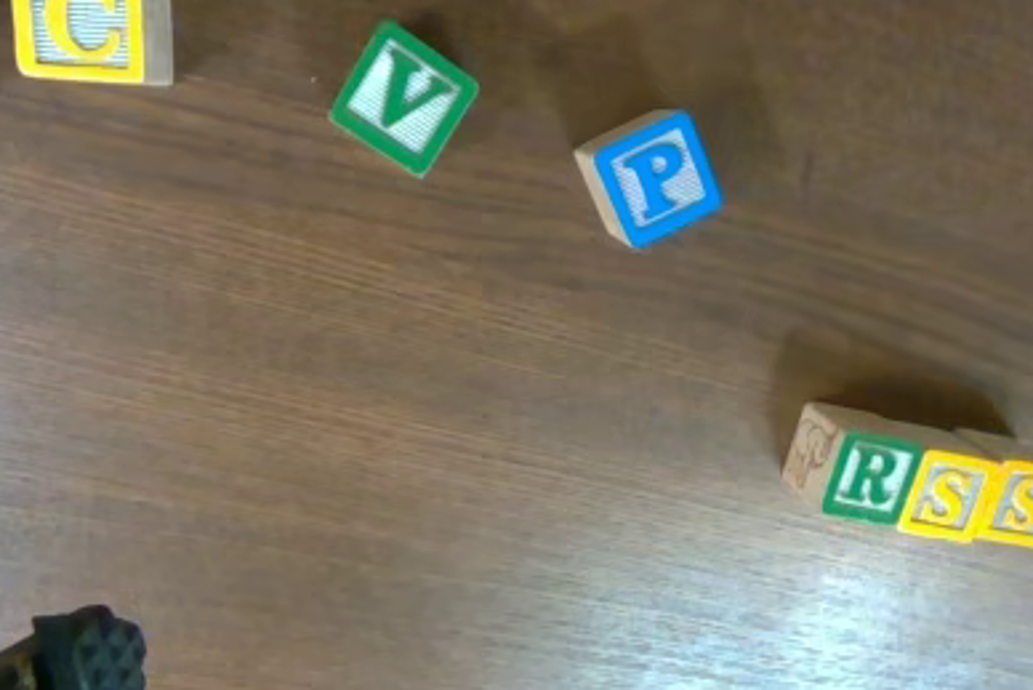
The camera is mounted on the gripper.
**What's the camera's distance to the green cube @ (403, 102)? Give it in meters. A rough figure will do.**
approximately 0.23 meters

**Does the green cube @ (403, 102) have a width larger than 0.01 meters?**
yes

